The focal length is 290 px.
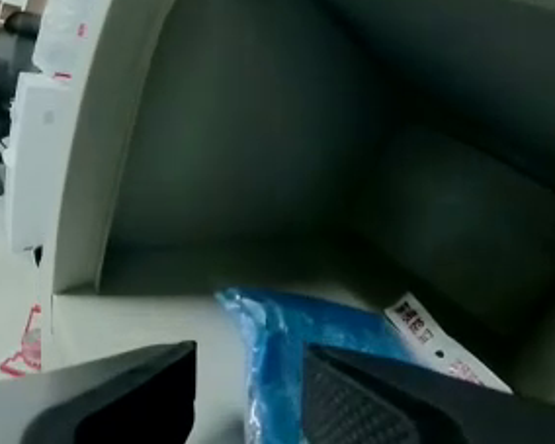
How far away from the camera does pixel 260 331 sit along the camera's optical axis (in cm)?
14.6

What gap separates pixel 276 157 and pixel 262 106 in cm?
5.4

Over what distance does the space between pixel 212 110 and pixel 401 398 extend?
168mm

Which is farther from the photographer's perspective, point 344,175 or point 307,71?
point 344,175

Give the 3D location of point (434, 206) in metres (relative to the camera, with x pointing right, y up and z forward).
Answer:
(0.223, 0.020, 0.399)

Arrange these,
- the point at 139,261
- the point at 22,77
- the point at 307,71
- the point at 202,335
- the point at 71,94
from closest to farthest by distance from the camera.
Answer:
the point at 71,94
the point at 202,335
the point at 139,261
the point at 307,71
the point at 22,77

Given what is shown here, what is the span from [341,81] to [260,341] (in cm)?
22.4

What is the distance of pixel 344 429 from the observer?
80mm

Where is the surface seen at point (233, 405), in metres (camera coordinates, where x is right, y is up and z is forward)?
(-0.019, -0.088, 0.129)

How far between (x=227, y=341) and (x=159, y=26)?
0.527ft

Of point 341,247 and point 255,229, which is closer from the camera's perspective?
point 255,229

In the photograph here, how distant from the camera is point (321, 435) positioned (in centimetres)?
9.4

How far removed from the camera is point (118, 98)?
0.102 meters

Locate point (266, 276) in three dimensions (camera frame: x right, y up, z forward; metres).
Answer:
(-0.009, -0.046, 0.245)

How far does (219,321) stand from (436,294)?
0.347m

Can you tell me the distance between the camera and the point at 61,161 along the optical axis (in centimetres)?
10.8

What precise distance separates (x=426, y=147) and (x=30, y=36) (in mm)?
2323

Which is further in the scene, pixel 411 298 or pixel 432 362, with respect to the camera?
pixel 411 298

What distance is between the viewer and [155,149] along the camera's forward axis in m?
0.160

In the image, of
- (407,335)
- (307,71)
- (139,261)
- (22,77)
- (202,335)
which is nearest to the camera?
(202,335)

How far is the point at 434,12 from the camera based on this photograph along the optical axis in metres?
0.104

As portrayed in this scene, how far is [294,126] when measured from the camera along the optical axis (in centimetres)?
23.9

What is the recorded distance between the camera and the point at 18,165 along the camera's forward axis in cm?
100.1
